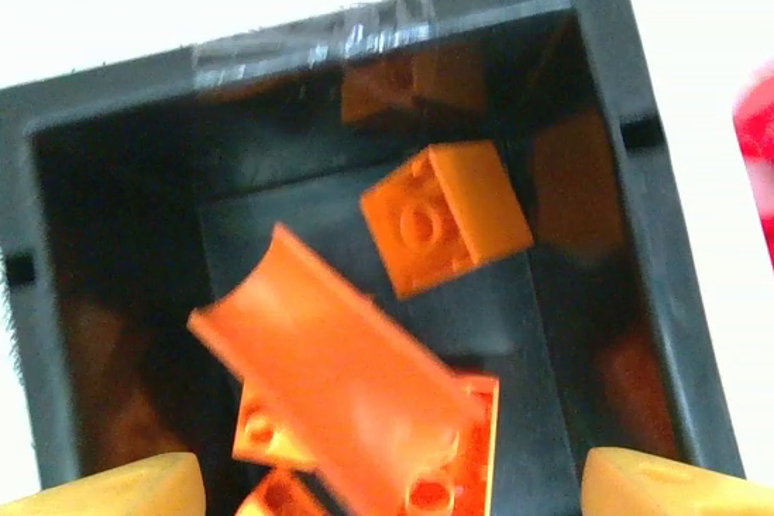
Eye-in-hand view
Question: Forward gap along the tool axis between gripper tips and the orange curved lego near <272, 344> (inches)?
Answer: approx. 1.7in

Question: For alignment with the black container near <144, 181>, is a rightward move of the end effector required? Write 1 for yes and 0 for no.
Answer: 0

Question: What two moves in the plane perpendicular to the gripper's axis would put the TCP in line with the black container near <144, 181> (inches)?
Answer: left 2.4in, then up 1.3in

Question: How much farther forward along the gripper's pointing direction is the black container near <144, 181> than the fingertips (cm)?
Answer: approx. 6.3cm

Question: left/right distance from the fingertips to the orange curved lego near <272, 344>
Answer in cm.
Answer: left 2.9cm

